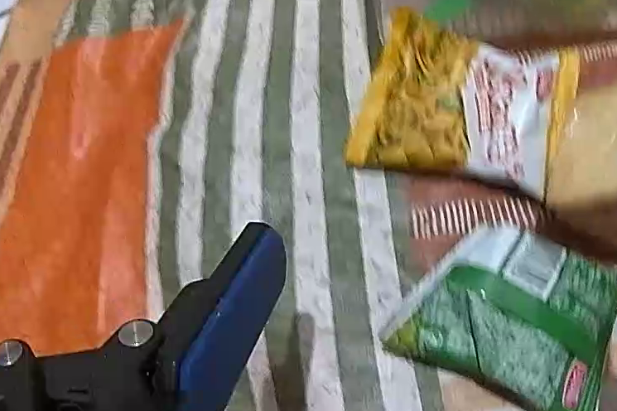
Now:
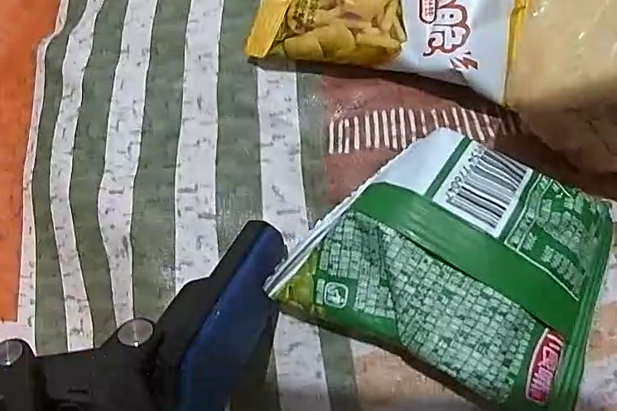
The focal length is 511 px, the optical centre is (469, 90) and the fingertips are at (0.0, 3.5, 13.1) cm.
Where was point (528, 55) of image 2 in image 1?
[562, 167]
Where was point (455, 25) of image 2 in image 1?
[506, 139]
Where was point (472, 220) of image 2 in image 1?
[528, 288]
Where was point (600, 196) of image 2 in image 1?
[613, 264]
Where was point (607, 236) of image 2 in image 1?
[616, 297]
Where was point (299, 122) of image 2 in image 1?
[389, 212]
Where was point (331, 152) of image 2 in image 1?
[416, 235]
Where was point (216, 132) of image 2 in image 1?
[324, 220]
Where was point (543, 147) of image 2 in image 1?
[572, 231]
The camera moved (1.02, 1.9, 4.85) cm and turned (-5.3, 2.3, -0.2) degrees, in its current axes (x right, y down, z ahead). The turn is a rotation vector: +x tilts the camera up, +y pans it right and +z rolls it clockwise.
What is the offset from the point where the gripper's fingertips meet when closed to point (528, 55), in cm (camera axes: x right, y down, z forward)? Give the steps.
In image 1: (562, 167)
Lens distortion: small
Corrected for the turn = (562, 167) rotated by (5.3, -2.3, 0.2) degrees = (540, 119)
Disparity in y = 119 - 55 = 64 px
Pixels from centre = 119 - 90 = 29 px
Depth = (focal length * move down - pixels from centre * move ahead) / disparity = (511 * 1.9 - 29 * 4.85) / 64 = (970.9 - 140.65) / 64 = 830.25 / 64 = 13.0 cm
Right of the camera = (x - centre x) * depth / focal length = (528 - 469) * 13.0 / 511 = 1.5 cm
Down from the camera = (y - centre y) * depth / focal length = (55 - 90) * 13.0 / 511 = -0.9 cm
Offset = (right, down, depth) - fingertips = (1.5, -0.9, 13.0) - (0.0, 3.5, 13.1) = (1.5, -4.4, -0.1) cm
Between the fingers? no
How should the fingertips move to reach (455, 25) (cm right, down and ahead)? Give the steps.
In image 1: (506, 139)
Lens distortion: small
Corrected for the turn = (506, 139) rotated by (5.3, -2.3, 0.2) degrees = (485, 92)
Disparity in y = 92 - 25 = 67 px
Pixels from centre = 92 - 90 = 2 px
Depth = (focal length * move down - pixels from centre * move ahead) / disparity = (511 * 1.9 - 2 * 4.85) / 67 = (970.9 - 9.7) / 67 = 961.2 / 67 = 14.3 cm
Right of the camera = (x - centre x) * depth / focal length = (455 - 469) * 14.3 / 511 = -0.4 cm
Down from the camera = (y - centre y) * depth / focal length = (25 - 90) * 14.3 / 511 = -1.8 cm
Offset = (right, down, depth) - fingertips = (-0.4, -1.8, 14.3) - (0.0, 3.5, 13.1) = (-0.4, -5.3, 1.2) cm
Between the fingers? no
